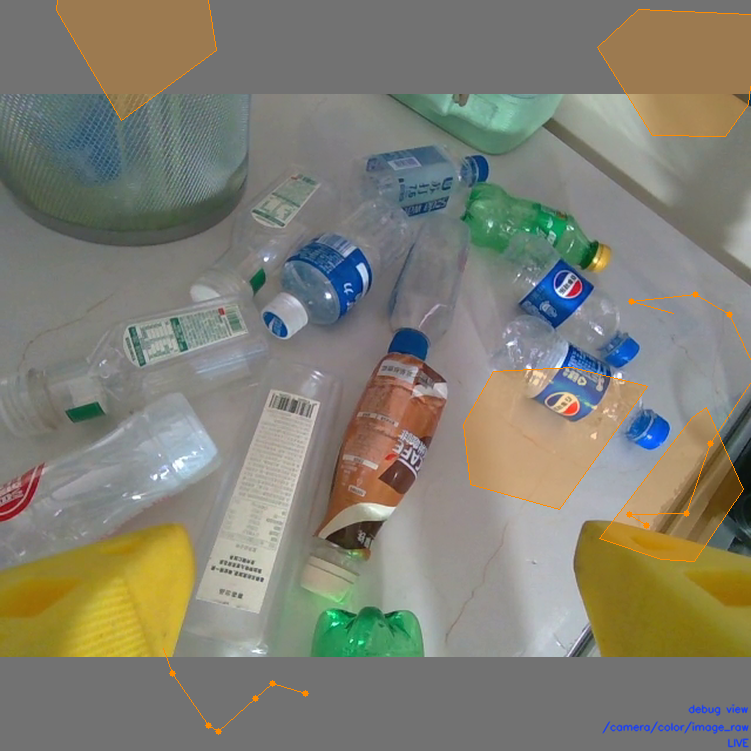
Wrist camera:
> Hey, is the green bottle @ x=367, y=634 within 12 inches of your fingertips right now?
yes
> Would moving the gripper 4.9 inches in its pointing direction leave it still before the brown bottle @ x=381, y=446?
yes
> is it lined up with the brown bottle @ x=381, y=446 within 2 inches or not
no
